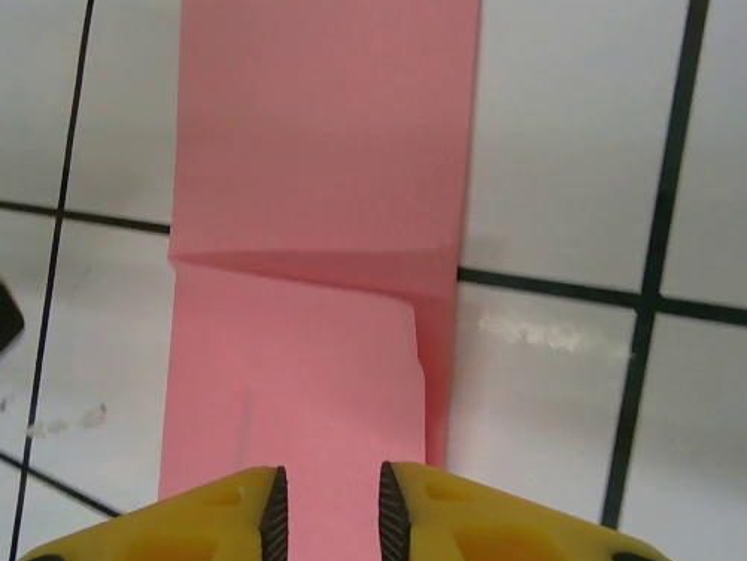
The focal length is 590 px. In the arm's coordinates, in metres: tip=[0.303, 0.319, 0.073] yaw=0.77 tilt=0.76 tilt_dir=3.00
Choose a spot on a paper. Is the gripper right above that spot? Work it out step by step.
Paper: pixel (330, 36)
Spot straight below the gripper: (457, 439)
Offset right in the image: about -0.031 m
Offset up in the image: about 0.112 m
Image right, in the arm's axes = (cos(yaw), sin(yaw)) = (cos(0.77), sin(0.77)) = (0.718, 0.696)
Image up, in the arm's axes = (-sin(yaw), cos(yaw)) = (-0.696, 0.718)
Move = offset right * image right + offset up * image up = -0.031 * (0.718, 0.696) + 0.112 * (-0.696, 0.718) = (-0.100, 0.059) m
Goal = tip + move = (0.303, 0.319) + (-0.100, 0.059) = (0.203, 0.378) m
Distance to move = sqrt((-0.100)^2 + 0.059^2) = 0.116 m
Lined up (within 0.02 m)? 0.116 >= 0.02, so no
